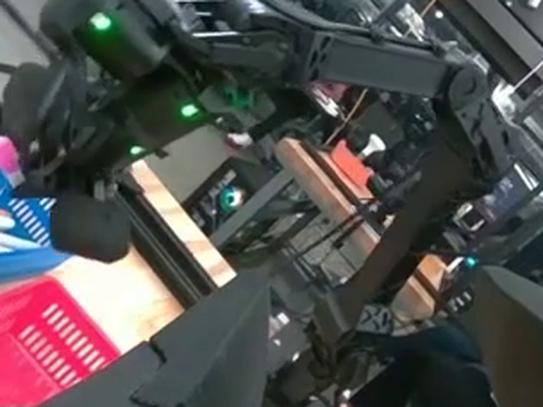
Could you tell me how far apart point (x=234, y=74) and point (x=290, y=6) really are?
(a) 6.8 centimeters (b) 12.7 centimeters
a
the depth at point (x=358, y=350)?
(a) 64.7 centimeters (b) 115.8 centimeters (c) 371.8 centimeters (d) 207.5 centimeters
a
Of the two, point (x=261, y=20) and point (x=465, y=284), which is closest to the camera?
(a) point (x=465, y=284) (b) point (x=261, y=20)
b
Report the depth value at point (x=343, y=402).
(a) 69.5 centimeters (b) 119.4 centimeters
a
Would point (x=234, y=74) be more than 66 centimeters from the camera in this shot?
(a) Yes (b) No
b
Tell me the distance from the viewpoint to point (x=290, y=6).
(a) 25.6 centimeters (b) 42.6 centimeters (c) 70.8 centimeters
b
